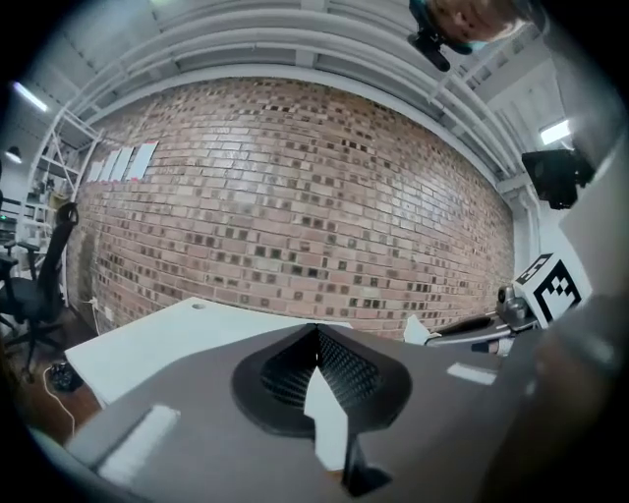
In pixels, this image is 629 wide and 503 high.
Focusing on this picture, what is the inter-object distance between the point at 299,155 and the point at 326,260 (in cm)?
58.9

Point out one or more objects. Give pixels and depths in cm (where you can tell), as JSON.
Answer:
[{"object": "table", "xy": [166, 340]}, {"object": "tissue", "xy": [417, 332], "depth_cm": 15.7}]

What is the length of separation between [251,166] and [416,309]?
1283mm

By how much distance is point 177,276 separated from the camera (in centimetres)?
60.1

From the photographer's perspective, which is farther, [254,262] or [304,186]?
[304,186]

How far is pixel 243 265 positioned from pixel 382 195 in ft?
2.784

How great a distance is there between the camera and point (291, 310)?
2.245ft

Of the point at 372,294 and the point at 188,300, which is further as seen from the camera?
the point at 372,294

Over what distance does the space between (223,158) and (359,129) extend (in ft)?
2.843

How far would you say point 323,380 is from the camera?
0.971ft

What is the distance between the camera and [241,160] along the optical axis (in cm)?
67.8

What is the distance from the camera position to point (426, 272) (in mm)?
813

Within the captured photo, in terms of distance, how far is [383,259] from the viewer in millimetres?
767

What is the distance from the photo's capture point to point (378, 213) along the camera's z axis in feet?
2.549

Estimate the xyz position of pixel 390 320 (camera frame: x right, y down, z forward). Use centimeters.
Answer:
(45.4, 40.9, 76.0)

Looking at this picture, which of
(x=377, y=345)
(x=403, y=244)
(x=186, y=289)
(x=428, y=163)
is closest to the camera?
(x=377, y=345)

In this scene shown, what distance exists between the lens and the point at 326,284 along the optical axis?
0.716 m

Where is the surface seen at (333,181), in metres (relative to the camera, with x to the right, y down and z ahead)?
(0.112, -0.375, 0.747)
